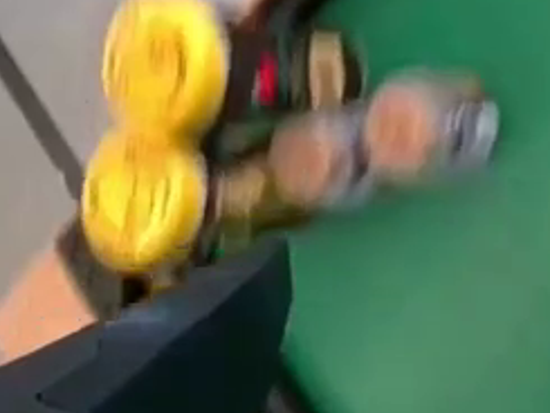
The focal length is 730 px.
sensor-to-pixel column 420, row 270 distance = 325 millimeters
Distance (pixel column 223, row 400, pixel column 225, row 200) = 195 millimeters
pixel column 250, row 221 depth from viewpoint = 306 millimeters
